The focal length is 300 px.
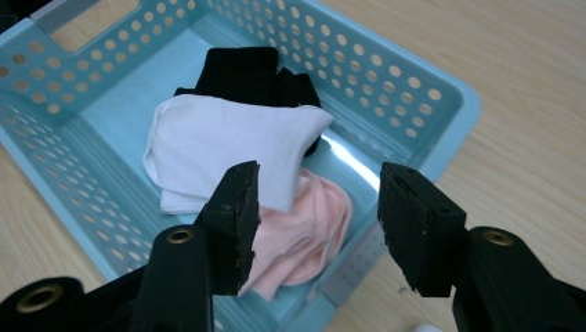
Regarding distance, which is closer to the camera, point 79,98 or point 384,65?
point 384,65

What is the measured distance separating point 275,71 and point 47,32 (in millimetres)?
183

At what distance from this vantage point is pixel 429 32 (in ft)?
0.987

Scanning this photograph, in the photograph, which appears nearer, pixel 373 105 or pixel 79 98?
pixel 373 105

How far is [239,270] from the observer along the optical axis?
0.075m

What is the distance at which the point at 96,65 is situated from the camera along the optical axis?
0.274m

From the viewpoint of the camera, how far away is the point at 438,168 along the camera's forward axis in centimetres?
15.7

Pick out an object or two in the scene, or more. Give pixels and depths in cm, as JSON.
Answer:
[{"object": "black sock", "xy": [250, 72], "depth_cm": 27.3}, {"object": "white sock", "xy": [223, 145], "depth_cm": 23.1}, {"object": "light blue perforated basket", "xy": [444, 97], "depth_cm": 18.6}, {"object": "pink sock", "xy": [311, 228], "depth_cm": 20.2}]

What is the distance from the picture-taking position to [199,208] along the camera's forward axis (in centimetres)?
23.4

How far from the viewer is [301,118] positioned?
0.226m

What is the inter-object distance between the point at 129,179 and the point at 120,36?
133 mm

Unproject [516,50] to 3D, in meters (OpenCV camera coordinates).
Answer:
(0.213, -0.110, 0.284)

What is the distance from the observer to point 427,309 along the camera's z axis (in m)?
0.205

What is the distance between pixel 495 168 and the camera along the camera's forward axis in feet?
0.789

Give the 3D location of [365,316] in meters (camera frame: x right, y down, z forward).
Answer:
(0.050, 0.104, 0.206)

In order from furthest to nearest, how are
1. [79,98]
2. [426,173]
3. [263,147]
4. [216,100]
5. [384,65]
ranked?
1. [79,98]
2. [216,100]
3. [263,147]
4. [384,65]
5. [426,173]

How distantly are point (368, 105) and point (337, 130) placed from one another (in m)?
0.033

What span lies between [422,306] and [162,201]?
206mm
